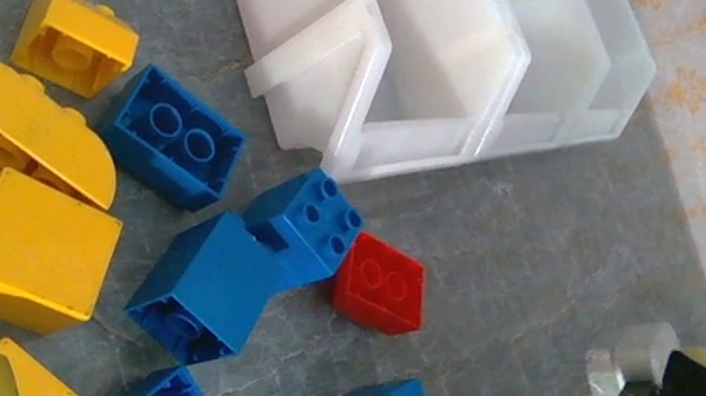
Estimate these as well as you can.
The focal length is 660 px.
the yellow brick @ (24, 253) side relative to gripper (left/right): left
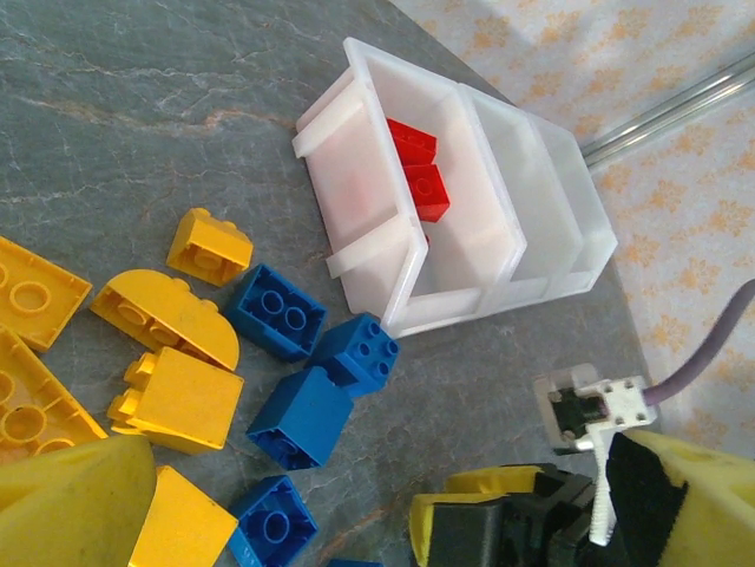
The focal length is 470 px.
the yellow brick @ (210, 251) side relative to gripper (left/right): left
